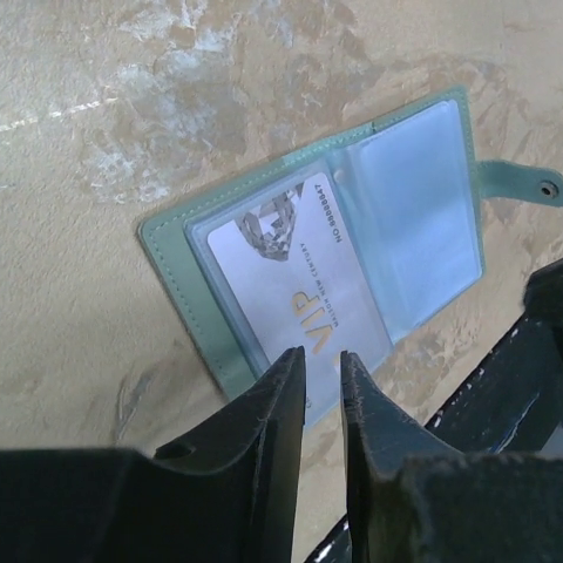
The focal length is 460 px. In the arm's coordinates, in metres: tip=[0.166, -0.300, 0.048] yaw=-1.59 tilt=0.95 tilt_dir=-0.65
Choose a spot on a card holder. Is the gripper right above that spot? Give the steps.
Card holder: pixel (330, 251)
Going straight down, the gripper lands at: (273, 342)
Offset right in the picture ≈ 0.025 m
Offset up in the picture ≈ 0.033 m
Picture right, in the arm's axes = (cos(yaw), sin(yaw)) = (cos(-1.59), sin(-1.59)) = (-0.019, -1.000)
Picture up, in the arm's axes = (-sin(yaw), cos(yaw)) = (1.000, -0.019)
Move = offset right × picture right + offset up × picture up = 0.025 × (-0.019, -1.000) + 0.033 × (1.000, -0.019) = (0.033, -0.026) m
Goal = tip + move = (0.166, -0.300) + (0.033, -0.026) = (0.199, -0.326) m
Distance to move = √(0.033² + (-0.026)²) = 0.042 m
Lined up (within 0.02 m)? 0.042 ≥ 0.02, so no
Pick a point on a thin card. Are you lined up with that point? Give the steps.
Thin card: pixel (285, 257)
Going straight down, the gripper lands at: (273, 342)
Offset right in the picture ≈ 0.004 m
Offset up in the picture ≈ 0.031 m
Picture right, in the arm's axes = (cos(yaw), sin(yaw)) = (cos(-1.59), sin(-1.59)) = (-0.019, -1.000)
Picture up, in the arm's axes = (-sin(yaw), cos(yaw)) = (1.000, -0.019)
Move = offset right × picture right + offset up × picture up = 0.004 × (-0.019, -1.000) + 0.031 × (1.000, -0.019) = (0.031, -0.005) m
Goal = tip + move = (0.166, -0.300) + (0.031, -0.005) = (0.197, -0.305) m
Distance to move = √(0.031² + (-0.005)²) = 0.031 m
Lined up (within 0.02 m)? 0.031 ≥ 0.02, so no
